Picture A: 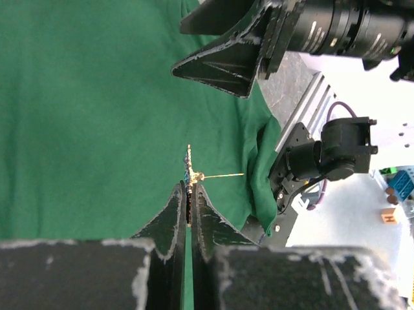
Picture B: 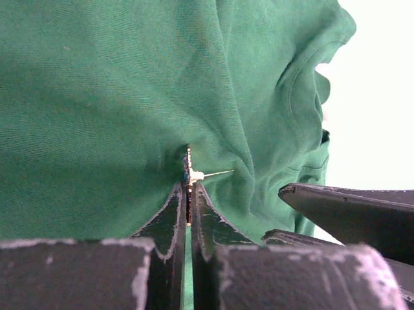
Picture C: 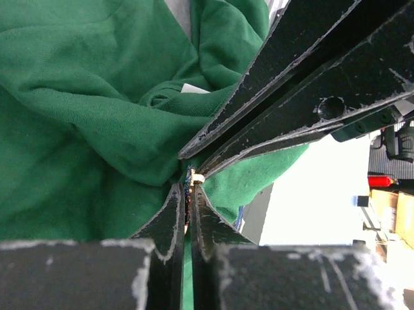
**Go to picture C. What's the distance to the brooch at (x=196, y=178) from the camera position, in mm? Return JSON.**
{"estimate_mm": 133}

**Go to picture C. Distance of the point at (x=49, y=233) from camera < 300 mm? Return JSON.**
{"estimate": true}

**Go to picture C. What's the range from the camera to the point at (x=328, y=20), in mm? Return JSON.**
{"estimate_mm": 89}

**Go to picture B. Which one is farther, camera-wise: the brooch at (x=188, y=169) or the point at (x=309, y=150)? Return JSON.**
{"estimate": "point at (x=309, y=150)"}

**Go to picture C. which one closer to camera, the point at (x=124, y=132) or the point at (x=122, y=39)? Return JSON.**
{"estimate": "point at (x=124, y=132)"}

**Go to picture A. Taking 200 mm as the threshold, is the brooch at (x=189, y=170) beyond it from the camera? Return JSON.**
{"estimate": false}

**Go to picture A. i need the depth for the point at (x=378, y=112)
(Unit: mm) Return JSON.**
{"estimate_mm": 727}

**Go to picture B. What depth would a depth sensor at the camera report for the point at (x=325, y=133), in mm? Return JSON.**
{"estimate_mm": 359}

